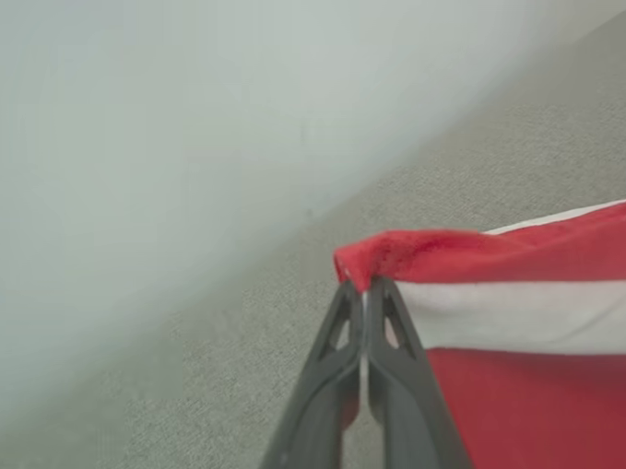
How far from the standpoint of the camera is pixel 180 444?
24.6cm

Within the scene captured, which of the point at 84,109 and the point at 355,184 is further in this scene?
the point at 355,184

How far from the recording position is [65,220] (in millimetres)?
405

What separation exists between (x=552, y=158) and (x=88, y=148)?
37.3 cm

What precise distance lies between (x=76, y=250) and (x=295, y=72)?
10.40 inches

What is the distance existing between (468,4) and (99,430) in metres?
0.576

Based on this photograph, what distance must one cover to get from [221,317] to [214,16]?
25.9 cm

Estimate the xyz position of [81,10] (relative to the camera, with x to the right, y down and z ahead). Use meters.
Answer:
(-0.169, -0.164, 0.359)

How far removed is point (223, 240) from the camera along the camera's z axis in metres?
0.491

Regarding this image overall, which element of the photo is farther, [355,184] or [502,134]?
[355,184]

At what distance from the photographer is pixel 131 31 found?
38.0cm

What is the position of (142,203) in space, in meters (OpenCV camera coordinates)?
(-0.155, -0.028, 0.433)

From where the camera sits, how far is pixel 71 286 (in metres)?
0.427

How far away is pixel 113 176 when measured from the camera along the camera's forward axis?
413mm

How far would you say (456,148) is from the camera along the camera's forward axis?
39.5 centimetres

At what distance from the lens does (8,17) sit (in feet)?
1.110

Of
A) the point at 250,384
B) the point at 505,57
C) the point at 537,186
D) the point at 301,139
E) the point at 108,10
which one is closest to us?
the point at 250,384

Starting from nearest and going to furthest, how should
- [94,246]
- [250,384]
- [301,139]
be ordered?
[250,384] < [94,246] < [301,139]

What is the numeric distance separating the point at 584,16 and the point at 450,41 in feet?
0.937

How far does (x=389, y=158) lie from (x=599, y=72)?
243 millimetres

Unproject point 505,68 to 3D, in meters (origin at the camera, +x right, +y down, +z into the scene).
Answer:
(0.267, -0.230, 0.620)

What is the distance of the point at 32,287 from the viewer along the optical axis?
411mm

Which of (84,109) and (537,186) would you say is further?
(84,109)
